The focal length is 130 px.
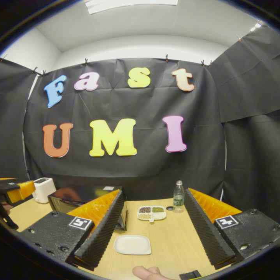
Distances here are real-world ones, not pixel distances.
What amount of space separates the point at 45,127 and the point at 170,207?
126.0 cm

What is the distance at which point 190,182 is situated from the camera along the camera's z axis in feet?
2.840

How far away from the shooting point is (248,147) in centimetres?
60.6

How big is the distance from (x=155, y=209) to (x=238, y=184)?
0.650m

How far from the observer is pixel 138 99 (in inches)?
38.82

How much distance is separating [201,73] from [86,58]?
4.165ft

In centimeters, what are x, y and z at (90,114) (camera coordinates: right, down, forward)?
(-41.4, -24.3, 96.3)

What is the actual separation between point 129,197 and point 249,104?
1159mm

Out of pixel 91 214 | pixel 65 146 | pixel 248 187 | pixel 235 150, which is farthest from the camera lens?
pixel 65 146

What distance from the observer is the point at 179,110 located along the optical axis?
0.955 meters

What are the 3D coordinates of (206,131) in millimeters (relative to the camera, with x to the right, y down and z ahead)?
(538, -84, 915)

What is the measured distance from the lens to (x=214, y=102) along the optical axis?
3.068 ft

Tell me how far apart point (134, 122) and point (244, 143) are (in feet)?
2.806

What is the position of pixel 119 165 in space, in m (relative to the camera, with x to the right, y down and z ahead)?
(-0.156, 0.212, 0.901)

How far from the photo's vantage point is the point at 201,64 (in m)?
1.014

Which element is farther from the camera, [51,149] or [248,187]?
[51,149]

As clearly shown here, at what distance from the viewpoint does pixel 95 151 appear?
0.923 metres

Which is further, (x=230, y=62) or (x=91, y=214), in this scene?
(x=230, y=62)

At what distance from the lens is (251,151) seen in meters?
0.581

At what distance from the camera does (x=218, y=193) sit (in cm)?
83.9

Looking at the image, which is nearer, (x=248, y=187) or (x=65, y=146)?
(x=248, y=187)

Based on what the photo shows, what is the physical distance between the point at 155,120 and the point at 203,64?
97.1 cm

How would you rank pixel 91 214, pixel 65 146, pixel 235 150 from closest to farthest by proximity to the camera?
1. pixel 91 214
2. pixel 235 150
3. pixel 65 146
